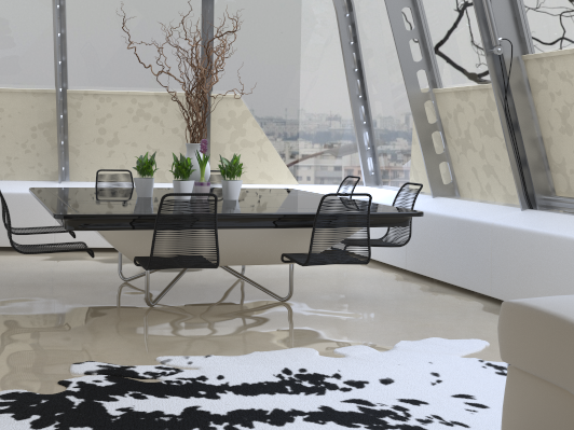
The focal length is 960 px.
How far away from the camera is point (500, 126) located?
786 cm

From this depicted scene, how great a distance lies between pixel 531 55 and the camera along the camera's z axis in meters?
7.08

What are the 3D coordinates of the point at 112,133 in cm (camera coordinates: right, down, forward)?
(-190, -90, 1042)

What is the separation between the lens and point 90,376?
497cm

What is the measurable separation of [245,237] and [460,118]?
2.78m

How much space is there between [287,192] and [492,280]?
2.15 meters

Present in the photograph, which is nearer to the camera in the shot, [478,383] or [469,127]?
[478,383]

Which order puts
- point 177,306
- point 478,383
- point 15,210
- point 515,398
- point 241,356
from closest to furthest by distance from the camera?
1. point 515,398
2. point 478,383
3. point 241,356
4. point 177,306
5. point 15,210

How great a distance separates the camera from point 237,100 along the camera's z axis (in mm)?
10381

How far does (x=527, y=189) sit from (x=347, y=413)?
363 centimetres

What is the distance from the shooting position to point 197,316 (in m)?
6.72

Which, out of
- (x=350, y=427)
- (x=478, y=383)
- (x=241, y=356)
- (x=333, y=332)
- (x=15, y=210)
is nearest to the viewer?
(x=350, y=427)

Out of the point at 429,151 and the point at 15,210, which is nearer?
the point at 429,151

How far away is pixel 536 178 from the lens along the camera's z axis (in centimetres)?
737

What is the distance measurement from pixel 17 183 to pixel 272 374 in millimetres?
6038

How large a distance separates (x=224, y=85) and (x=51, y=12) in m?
1.98

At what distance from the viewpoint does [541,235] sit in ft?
22.2

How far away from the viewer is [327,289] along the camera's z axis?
8008 millimetres

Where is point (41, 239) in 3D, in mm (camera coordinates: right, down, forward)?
(-2577, 255, 10144)

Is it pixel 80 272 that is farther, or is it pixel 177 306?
pixel 80 272

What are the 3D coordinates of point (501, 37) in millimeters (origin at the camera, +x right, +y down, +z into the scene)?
(1631, -1354, 7182)

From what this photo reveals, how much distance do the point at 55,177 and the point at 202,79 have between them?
3.65 meters

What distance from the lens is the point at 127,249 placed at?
21.4ft
